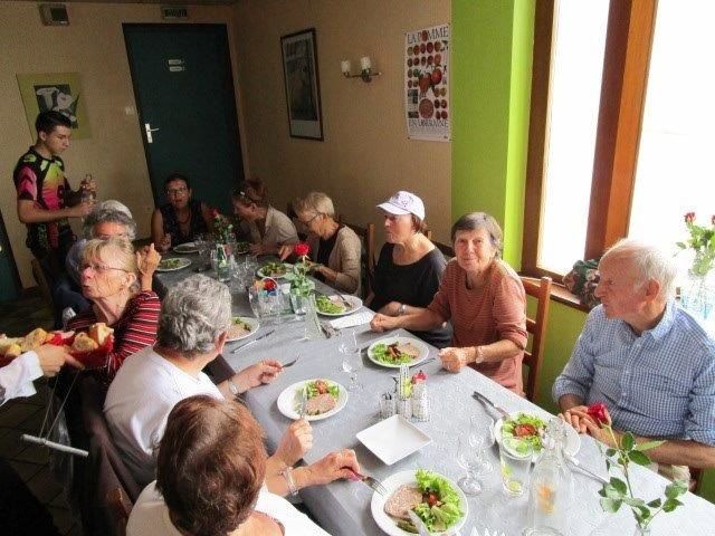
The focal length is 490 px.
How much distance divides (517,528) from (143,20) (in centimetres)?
547

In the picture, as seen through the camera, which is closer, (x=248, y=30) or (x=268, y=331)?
(x=268, y=331)

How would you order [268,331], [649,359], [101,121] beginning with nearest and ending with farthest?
[649,359] → [268,331] → [101,121]

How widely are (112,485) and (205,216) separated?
288 centimetres

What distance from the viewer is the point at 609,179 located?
2225mm

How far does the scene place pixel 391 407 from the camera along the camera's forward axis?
4.76 ft

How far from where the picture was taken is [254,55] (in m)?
5.09

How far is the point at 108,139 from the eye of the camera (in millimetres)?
4926

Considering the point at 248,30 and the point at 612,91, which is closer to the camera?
the point at 612,91

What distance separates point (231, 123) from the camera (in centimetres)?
563

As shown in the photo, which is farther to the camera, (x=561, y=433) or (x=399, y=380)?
(x=399, y=380)

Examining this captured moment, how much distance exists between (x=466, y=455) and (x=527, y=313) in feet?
4.79

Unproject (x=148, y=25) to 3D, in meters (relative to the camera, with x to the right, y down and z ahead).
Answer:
(-2.09, -2.42, 4.93)

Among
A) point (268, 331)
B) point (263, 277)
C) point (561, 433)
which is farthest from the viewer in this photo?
point (263, 277)

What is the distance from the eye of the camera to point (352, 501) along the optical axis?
1.16 meters

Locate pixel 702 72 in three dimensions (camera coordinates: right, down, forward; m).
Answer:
(1.35, -0.77, 1.93)

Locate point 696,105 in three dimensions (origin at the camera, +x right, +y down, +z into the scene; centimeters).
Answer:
(135, -65, 197)

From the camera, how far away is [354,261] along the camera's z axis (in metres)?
2.83

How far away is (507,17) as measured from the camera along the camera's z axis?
90.0 inches

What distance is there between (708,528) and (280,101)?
4.61m

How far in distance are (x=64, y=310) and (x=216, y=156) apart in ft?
12.0

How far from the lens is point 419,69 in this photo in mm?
2975

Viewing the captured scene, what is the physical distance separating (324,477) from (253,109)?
4.91 metres
